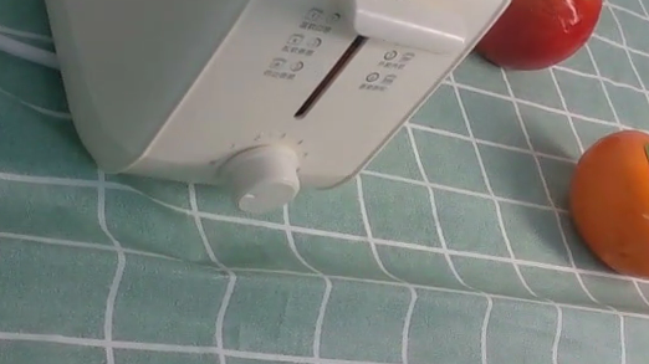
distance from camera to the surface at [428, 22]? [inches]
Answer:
15.3 in
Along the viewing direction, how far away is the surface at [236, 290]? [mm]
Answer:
451 mm
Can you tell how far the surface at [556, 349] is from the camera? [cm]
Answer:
57.5 cm
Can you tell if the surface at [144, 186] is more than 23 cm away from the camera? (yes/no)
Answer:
Yes
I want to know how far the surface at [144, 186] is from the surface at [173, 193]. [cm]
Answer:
1.4 cm
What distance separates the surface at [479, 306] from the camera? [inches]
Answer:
21.6 in
